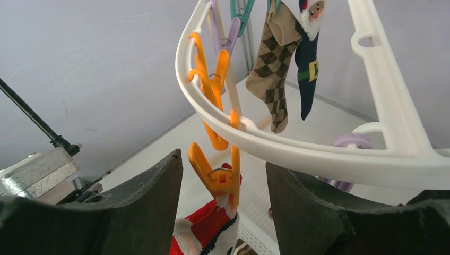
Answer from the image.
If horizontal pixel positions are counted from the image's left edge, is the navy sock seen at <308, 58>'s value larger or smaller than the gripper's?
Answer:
larger
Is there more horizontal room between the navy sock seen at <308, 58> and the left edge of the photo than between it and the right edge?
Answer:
yes
